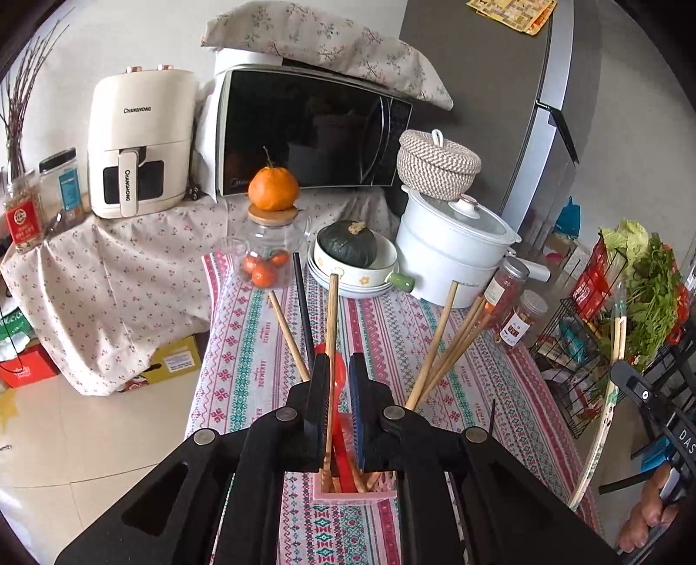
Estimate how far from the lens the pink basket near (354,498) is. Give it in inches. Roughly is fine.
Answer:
6
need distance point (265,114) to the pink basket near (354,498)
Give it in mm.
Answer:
548
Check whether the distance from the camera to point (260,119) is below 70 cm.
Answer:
Yes.
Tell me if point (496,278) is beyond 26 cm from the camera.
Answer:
Yes.
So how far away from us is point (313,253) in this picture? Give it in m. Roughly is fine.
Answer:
0.49
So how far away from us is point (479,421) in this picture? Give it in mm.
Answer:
325
